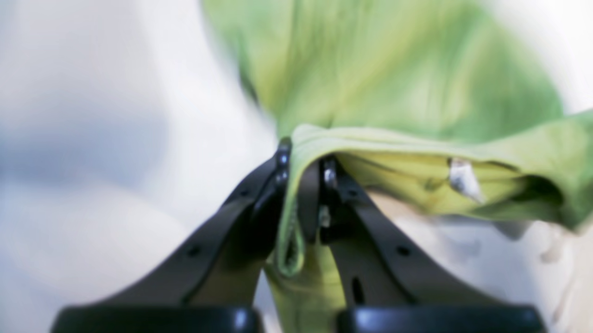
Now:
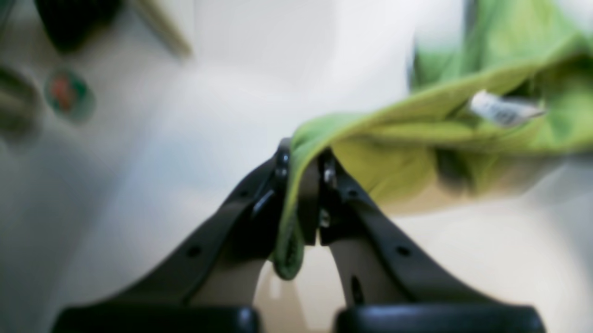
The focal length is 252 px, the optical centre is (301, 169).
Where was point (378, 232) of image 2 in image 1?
on the gripper
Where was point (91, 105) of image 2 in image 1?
out of view
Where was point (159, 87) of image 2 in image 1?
out of view
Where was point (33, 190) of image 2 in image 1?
out of view
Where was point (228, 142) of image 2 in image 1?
[54, 264]
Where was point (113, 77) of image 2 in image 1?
out of view
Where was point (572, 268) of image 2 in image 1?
hidden
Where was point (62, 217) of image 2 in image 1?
out of view
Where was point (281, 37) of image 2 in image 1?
[92, 107]
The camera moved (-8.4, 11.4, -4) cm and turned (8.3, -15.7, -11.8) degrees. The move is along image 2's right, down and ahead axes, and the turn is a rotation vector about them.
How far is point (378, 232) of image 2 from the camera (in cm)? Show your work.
Match in image 1: it moves with the camera, so can't triangulate
Depth ≈ 6.8 cm
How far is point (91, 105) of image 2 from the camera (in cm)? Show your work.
Match in image 1: out of view, so can't triangulate
Depth ≈ 32.9 cm
